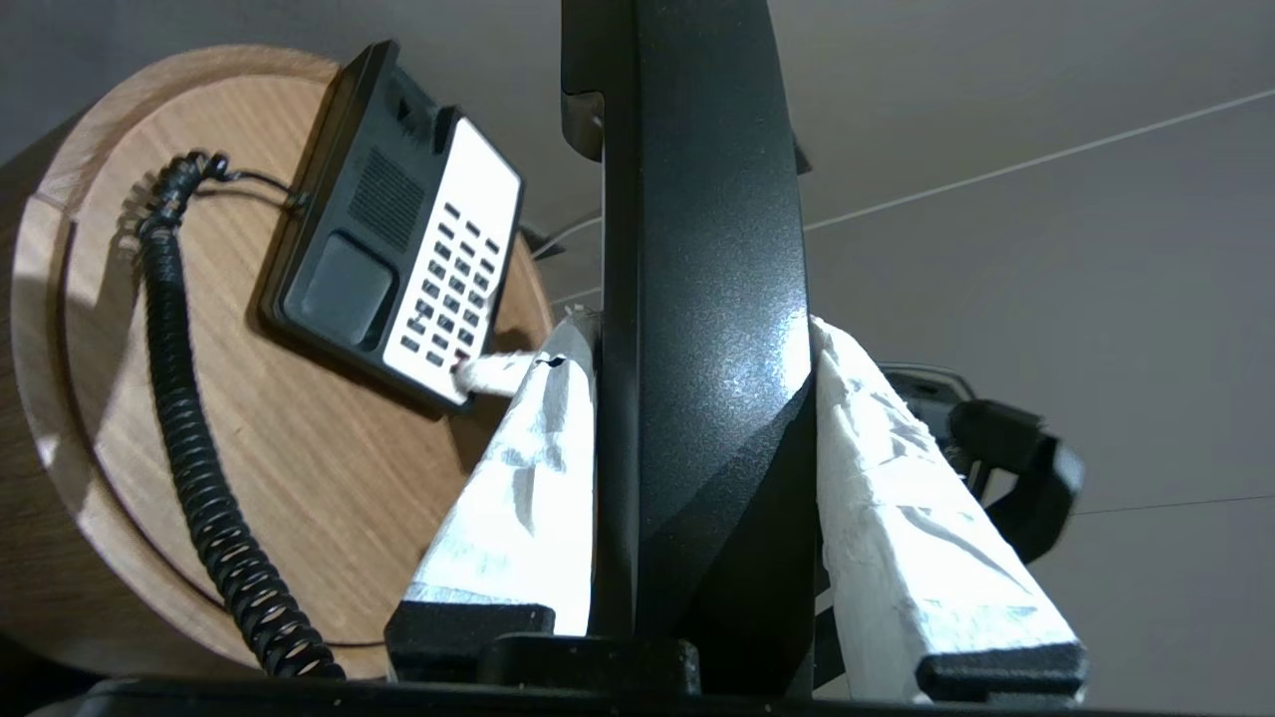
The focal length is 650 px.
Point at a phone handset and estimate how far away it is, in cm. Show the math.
Location: (703, 328)
Edges: (603, 351), (808, 340)
Size in pixels = √((808 - 603)² + (351 - 340)²) = 205 px
True size ≈ 3.2 cm
Depth = focal length × true size / size in pixels = 650 × 3.2 / 205 = 10.1 cm
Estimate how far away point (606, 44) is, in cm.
11.5
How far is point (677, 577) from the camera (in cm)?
9.0
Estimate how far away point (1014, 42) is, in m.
0.663
